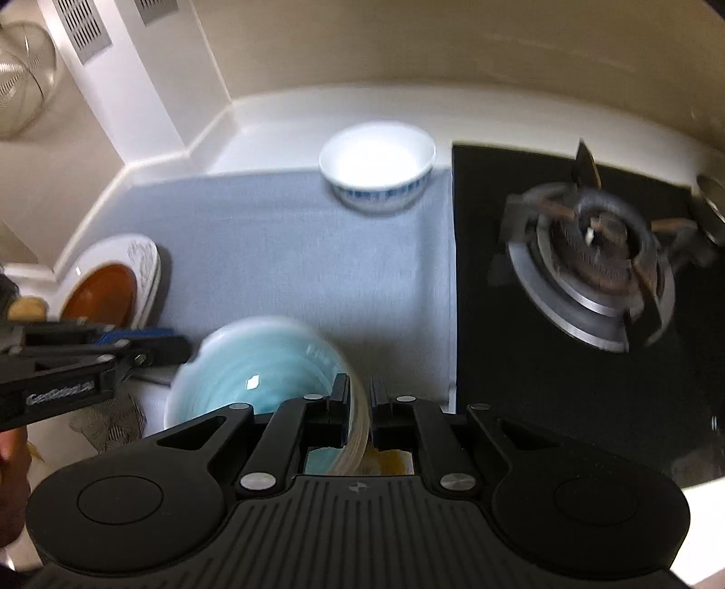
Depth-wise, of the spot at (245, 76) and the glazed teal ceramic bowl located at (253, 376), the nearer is the glazed teal ceramic bowl located at (253, 376).
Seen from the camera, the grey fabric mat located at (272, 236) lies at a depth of 35.7 cm.
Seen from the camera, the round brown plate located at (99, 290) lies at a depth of 34.6 cm.
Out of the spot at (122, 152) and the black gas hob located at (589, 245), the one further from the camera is the spot at (122, 152).
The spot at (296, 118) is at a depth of 49.4 cm.
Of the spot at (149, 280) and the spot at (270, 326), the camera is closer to the spot at (270, 326).
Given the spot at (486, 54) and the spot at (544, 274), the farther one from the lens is the spot at (486, 54).
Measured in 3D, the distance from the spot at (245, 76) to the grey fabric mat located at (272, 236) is 32.4 cm.
